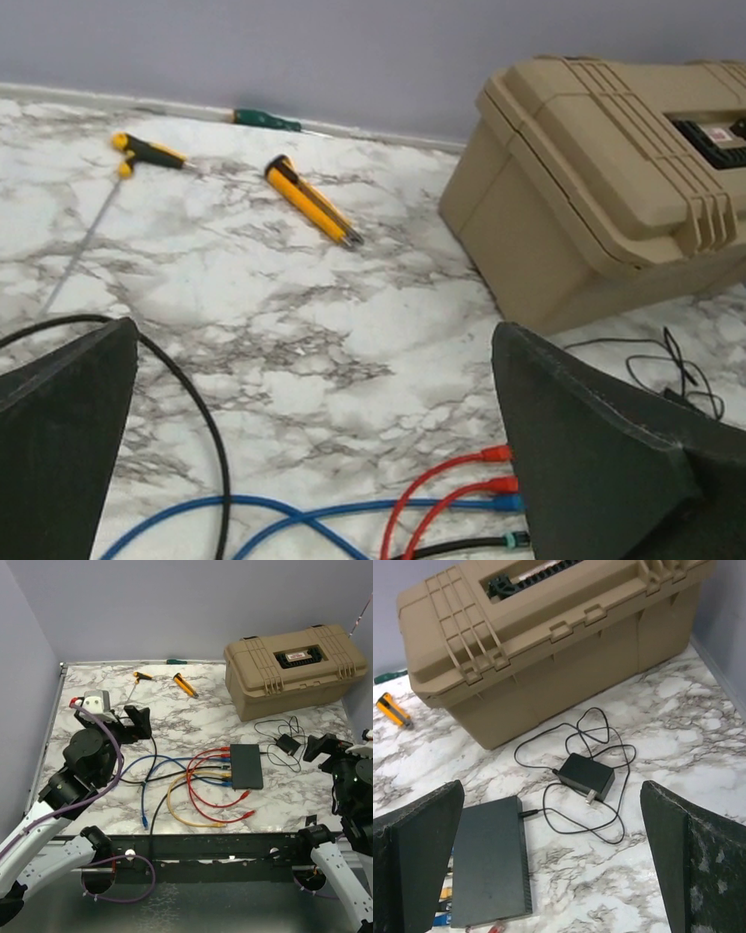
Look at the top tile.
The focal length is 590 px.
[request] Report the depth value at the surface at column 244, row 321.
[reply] 544 millimeters
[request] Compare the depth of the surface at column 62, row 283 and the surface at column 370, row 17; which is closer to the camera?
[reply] the surface at column 62, row 283
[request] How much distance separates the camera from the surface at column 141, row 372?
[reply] 482 millimeters
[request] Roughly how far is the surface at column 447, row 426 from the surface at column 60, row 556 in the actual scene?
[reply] 471 millimeters
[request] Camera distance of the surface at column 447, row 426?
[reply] 552 millimeters
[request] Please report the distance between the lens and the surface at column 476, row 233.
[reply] 655 millimeters
